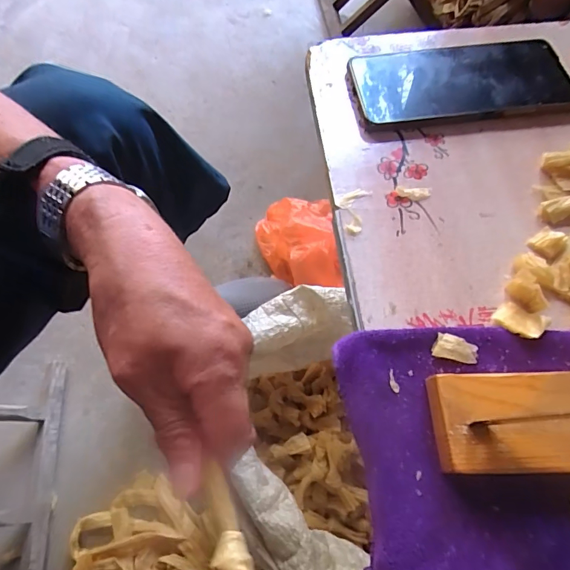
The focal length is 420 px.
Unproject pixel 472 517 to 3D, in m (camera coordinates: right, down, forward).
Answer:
(0.089, 0.110, 0.205)

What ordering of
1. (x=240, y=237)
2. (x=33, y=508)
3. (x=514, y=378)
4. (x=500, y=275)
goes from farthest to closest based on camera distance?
1. (x=240, y=237)
2. (x=33, y=508)
3. (x=500, y=275)
4. (x=514, y=378)

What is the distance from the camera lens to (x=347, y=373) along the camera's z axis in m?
0.24

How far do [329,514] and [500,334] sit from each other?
35.1 cm

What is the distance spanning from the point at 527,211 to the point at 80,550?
707 millimetres

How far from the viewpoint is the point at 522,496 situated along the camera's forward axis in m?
0.21

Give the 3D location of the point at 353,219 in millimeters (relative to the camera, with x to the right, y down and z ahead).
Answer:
(45, -44, 280)

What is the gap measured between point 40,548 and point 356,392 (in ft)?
2.07

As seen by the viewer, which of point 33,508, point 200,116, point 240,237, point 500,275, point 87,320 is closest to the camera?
point 500,275

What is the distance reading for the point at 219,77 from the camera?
100.0cm

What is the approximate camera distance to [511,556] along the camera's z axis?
0.20 meters

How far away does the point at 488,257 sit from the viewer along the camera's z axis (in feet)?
0.89

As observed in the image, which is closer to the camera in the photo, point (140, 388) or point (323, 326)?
point (140, 388)

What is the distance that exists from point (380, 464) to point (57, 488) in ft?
2.06

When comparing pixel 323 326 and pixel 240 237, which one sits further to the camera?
pixel 240 237

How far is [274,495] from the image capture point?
15.76 inches

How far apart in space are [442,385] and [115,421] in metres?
0.61

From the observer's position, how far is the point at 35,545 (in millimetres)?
600

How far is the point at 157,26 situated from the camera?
3.444ft

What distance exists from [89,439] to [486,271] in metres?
0.66

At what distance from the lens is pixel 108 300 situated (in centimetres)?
19.1

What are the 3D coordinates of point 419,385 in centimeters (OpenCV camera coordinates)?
(7.2, 5.4, 23.1)
